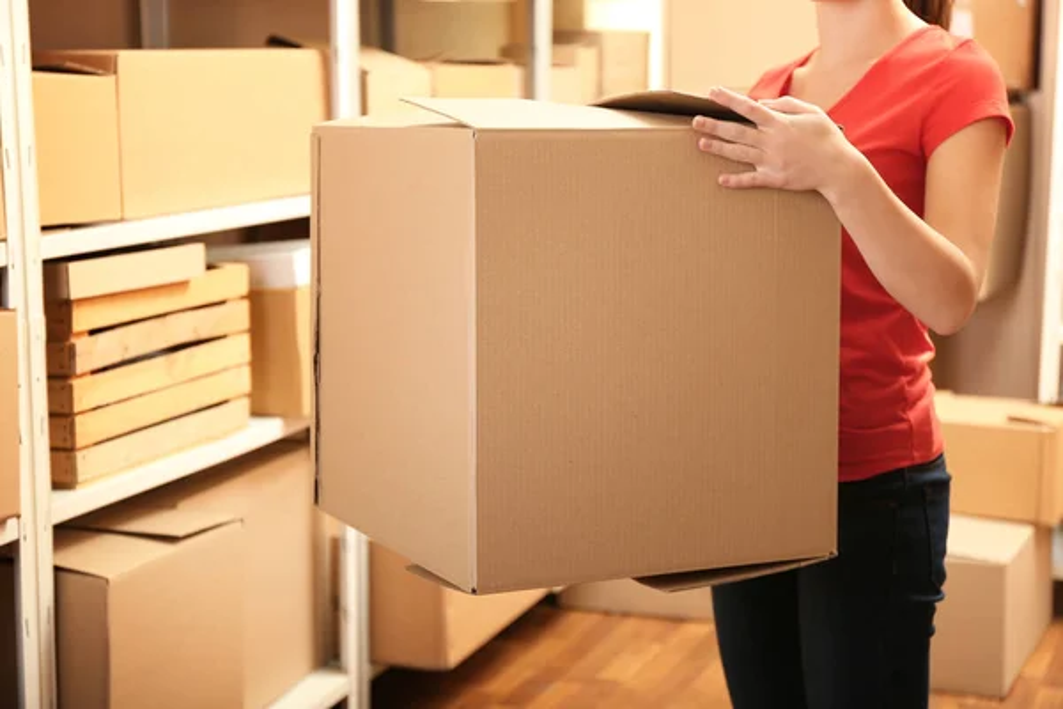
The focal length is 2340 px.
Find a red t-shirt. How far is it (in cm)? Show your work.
Position in the image: (870, 316)
Endpoints: (870, 475), (916, 32)
Size in the image = √((916 - 870)² + (475 - 32)²) = 445 px
True size ≈ 53.0 cm
Depth = focal length · true size / size in the image = 2340 · 53.0 / 445 = 278.7 cm
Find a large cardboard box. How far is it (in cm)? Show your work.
Position in the image: (571, 346)
Endpoints: (316, 240), (833, 456)
Size in the image = √((833 - 316)² + (456 - 240)²) = 560 px
True size ≈ 56.9 cm
Depth = focal length · true size / size in the image = 2340 · 56.9 / 560 = 237.8 cm
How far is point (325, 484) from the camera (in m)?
2.638
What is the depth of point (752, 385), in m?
2.414
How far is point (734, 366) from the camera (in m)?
2.404
